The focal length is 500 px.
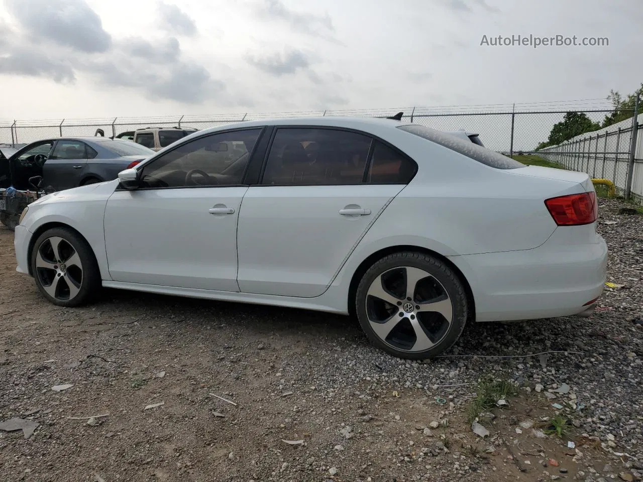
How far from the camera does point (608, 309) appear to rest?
165 inches

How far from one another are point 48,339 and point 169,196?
137cm

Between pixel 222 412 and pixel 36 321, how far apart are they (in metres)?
2.24

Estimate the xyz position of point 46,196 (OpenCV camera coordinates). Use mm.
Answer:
(-2513, -411, 4609)

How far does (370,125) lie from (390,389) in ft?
5.70

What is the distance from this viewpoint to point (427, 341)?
126 inches

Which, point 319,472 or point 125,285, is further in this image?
point 125,285

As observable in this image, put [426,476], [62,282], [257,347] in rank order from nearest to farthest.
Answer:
[426,476], [257,347], [62,282]

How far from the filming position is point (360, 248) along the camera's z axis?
3.27 m

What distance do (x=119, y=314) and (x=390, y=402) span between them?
2.55 m

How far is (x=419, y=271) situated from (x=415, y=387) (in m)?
0.70

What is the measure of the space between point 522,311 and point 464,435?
90 centimetres

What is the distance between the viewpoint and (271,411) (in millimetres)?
2748

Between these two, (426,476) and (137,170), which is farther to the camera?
(137,170)

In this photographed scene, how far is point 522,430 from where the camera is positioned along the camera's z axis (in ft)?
8.28

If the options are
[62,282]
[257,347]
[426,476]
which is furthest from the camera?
[62,282]

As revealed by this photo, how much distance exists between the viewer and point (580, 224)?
2.94 meters

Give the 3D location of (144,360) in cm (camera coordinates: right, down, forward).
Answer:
(-118, 80, 338)

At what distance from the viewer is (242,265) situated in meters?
3.66

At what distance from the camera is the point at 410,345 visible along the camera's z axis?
3254mm

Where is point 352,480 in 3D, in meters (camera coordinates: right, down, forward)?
(0.13, 1.04, 2.20)

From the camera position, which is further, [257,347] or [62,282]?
[62,282]

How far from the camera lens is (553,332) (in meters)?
3.68
